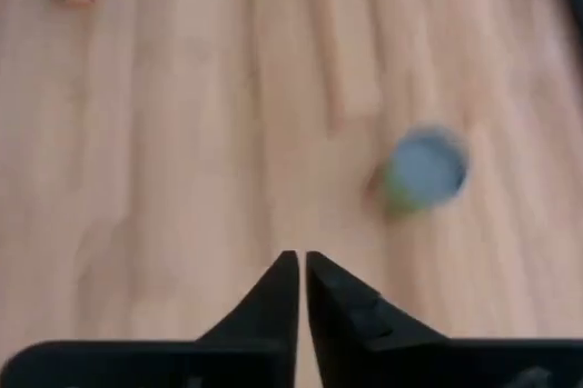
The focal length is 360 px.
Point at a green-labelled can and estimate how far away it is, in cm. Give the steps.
Pixel: (427, 160)
Endpoints: (384, 177), (466, 157)
Span in the image = √((466 − 384)² + (177 − 157)²) = 84 px
Physical span ≈ 7.0 cm
Depth = focal length × physical span ÷ span in the image = 360 × 7.0 ÷ 84 = 30.0 cm
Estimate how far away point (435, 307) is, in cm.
35.3
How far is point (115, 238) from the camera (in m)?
0.35
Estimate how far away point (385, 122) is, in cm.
39.7
